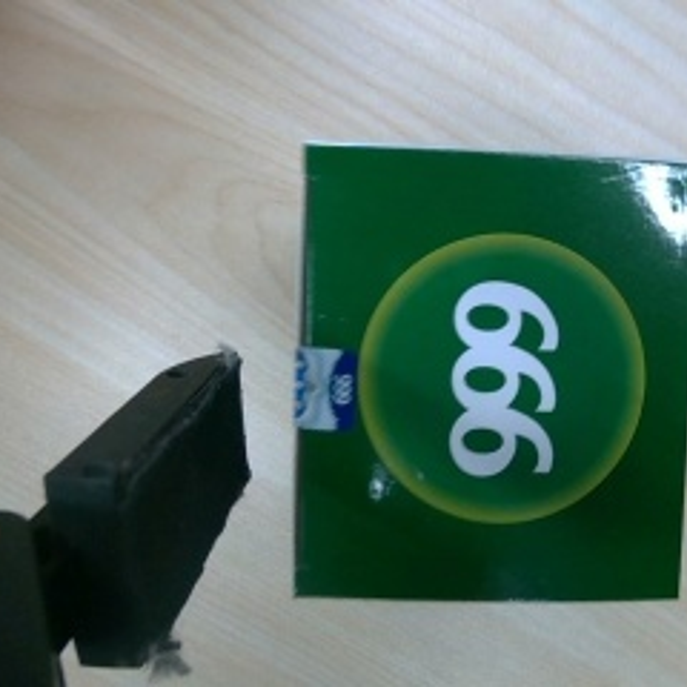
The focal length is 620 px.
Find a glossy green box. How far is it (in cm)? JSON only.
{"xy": [502, 264], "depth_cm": 11.6}
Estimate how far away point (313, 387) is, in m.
0.116
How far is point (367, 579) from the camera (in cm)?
11.8
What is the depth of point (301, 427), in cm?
11.7
